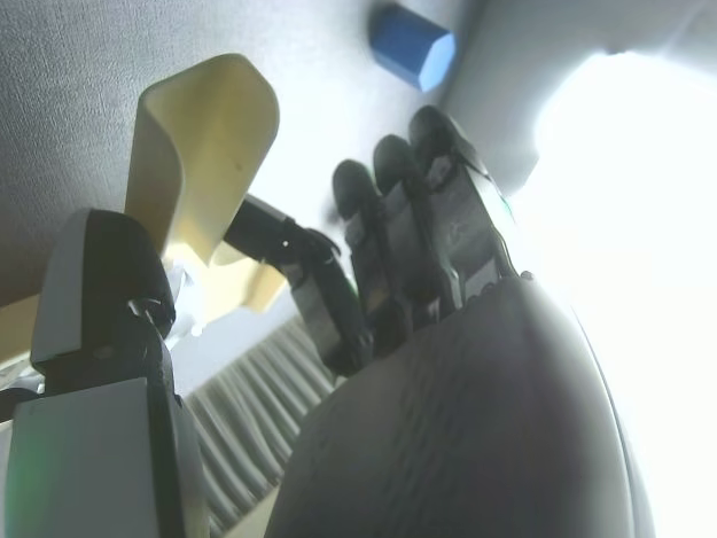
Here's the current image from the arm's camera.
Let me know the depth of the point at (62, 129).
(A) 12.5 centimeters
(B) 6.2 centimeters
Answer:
A
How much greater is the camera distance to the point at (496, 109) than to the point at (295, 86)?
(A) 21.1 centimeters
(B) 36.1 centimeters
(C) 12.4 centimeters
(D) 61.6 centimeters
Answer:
C
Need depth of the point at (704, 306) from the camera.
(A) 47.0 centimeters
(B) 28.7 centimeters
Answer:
B
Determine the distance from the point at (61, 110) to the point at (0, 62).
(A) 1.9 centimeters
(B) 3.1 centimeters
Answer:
A
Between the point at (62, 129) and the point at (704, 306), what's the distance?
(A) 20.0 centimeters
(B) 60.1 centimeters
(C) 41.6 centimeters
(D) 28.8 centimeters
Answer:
C
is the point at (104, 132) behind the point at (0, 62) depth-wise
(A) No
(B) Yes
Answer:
B
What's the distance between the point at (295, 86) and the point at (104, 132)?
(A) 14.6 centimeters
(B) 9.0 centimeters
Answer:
B
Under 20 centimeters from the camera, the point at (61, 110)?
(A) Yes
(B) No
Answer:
A
